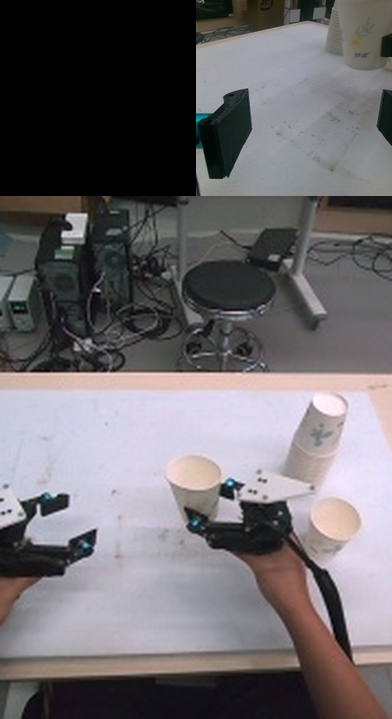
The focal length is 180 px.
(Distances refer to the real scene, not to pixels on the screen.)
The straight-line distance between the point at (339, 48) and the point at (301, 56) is 0.092 m.
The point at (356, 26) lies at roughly 0.187 m from the camera.
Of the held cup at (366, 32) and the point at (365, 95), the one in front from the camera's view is the held cup at (366, 32).
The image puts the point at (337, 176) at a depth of 0.167 m.
